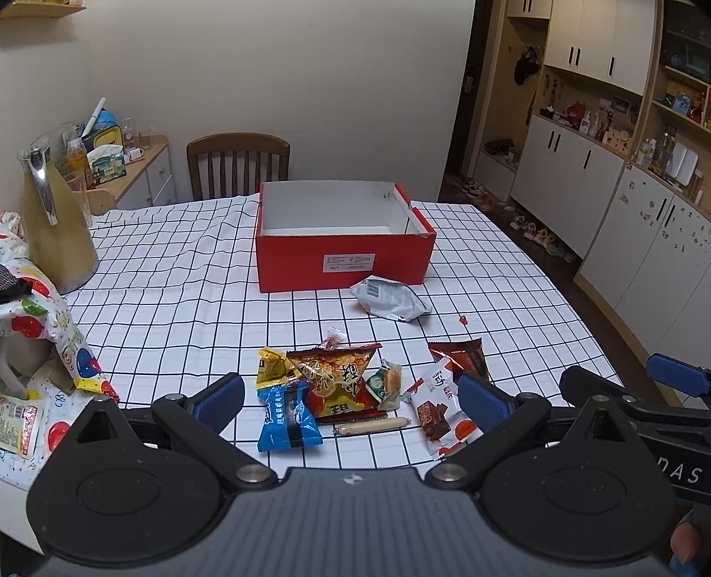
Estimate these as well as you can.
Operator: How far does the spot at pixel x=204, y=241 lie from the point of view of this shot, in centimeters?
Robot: 61 cm
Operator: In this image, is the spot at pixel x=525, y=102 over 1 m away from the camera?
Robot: Yes
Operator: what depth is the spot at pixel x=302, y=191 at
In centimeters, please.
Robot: 63 cm
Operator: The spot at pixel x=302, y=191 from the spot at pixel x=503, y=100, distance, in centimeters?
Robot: 306 cm
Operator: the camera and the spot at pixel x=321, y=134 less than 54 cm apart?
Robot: No
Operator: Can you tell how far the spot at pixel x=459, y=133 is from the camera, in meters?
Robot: 2.99 m
